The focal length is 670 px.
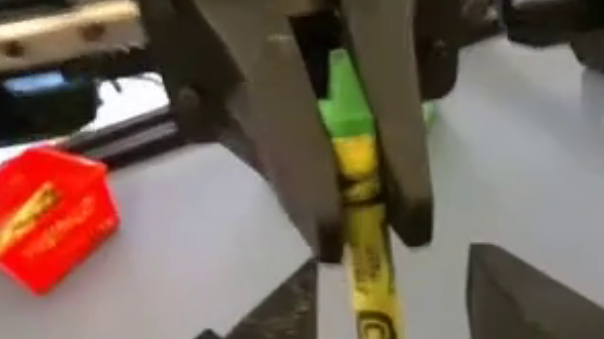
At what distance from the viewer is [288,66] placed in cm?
12.1

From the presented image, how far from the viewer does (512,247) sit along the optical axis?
1.258 feet

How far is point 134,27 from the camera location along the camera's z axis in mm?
158

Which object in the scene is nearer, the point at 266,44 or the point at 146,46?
the point at 266,44

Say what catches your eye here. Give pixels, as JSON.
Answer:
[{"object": "yellow-green crayon", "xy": [370, 331]}]

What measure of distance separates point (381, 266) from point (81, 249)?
47.8cm

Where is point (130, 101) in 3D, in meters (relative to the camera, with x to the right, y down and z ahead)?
(-0.194, -0.077, 0.754)

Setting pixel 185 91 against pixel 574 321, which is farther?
pixel 185 91

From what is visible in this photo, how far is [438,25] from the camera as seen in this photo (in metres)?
0.15

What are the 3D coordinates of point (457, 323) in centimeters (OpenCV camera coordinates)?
(8.3, 8.3, 35.5)

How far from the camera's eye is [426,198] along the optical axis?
0.10m

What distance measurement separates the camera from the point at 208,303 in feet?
1.47

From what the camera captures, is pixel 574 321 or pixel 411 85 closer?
pixel 574 321

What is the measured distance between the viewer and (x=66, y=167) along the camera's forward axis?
0.60 m

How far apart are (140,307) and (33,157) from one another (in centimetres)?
24.3

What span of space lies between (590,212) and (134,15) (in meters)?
0.31

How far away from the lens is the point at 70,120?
0.601 feet

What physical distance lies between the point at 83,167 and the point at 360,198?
50.1cm
